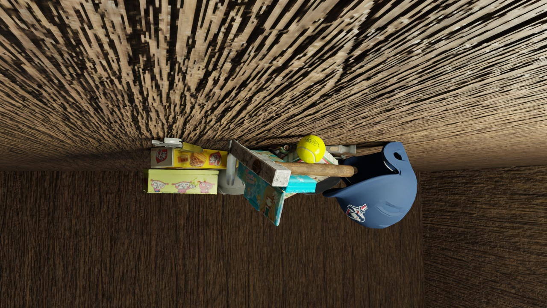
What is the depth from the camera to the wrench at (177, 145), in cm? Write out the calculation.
Opposite edges: (151, 141), (202, 148)
Actual size across the line of sight ~ 13.9 cm
Size in pixels = sqrt((202 - 151)**2 + (148 - 141)**2) = 51 px
Focal length ~ 390 px
Depth = focal length * actual size / size in pixels = 390 * 13.9 / 51 = 106.3 cm
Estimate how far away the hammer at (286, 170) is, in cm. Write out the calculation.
Opposite edges: (227, 158), (354, 174)
Actual size across the line of sight ~ 31.6 cm
Size in pixels = sqrt((354 - 227)**2 + (174 - 158)**2) = 128 px
Depth = focal length * actual size / size in pixels = 390 * 31.6 / 128 = 96.3 cm
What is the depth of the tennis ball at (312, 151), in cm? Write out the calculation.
Opposite edges: (296, 149), (325, 149)
Actual size across the line of sight ~ 6.8 cm
Size in pixels = 325 - 296 = 29 px
Depth = focal length * actual size / size in pixels = 390 * 6.8 / 29 = 91.4 cm
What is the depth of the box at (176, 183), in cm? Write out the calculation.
Opposite edges: (144, 181), (217, 182)
Actual size across the line of sight ~ 23.5 cm
Size in pixels = sqrt((217 - 144)**2 + (182 - 181)**2) = 73 px
Depth = focal length * actual size / size in pixels = 390 * 23.5 / 73 = 125.5 cm
